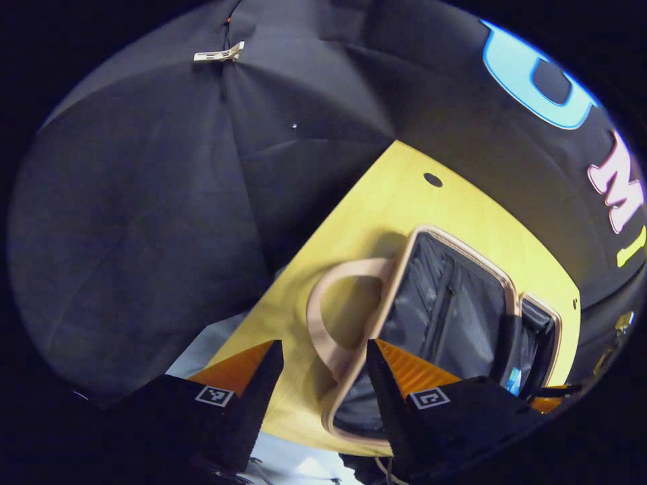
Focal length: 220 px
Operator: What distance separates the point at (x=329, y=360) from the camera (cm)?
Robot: 18.0 centimetres
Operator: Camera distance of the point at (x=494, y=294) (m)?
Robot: 0.251 metres
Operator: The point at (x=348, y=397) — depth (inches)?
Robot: 5.8 inches
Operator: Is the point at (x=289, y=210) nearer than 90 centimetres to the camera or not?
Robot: yes
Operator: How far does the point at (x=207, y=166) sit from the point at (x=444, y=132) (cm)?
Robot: 57.5 centimetres
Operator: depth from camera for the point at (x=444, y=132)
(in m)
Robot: 0.435 metres
